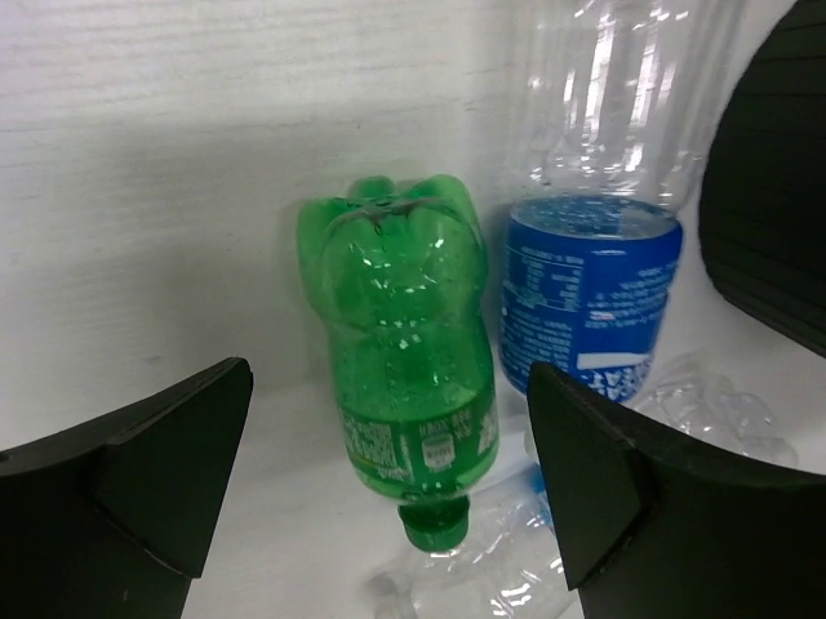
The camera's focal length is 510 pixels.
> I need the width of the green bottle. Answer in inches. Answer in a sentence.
The green bottle is roughly 2in across.
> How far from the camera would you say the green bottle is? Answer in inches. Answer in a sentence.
The distance from the camera to the green bottle is 6in.
